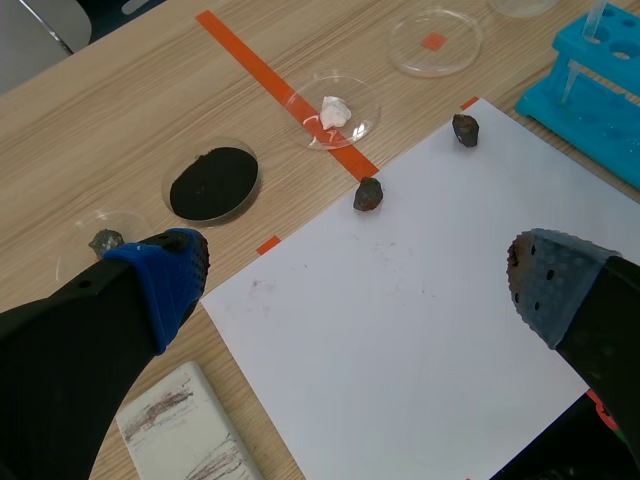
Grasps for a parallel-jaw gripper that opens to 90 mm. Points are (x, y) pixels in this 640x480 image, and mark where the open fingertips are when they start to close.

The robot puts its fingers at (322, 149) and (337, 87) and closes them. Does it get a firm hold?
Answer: Yes

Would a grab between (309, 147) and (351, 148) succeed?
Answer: No

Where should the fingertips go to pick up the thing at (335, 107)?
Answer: [[309, 122], [362, 111]]

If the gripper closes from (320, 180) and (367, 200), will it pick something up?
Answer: No

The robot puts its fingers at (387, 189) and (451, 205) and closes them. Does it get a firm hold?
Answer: No

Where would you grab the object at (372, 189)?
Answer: [[347, 191], [394, 206]]

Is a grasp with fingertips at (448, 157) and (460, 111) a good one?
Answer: Yes

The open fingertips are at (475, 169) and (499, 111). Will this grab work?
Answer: No

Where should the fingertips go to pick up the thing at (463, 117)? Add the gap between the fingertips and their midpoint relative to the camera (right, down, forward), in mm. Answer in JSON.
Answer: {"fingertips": [[437, 131], [491, 139]], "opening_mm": 43, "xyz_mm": [118, -94, 328]}

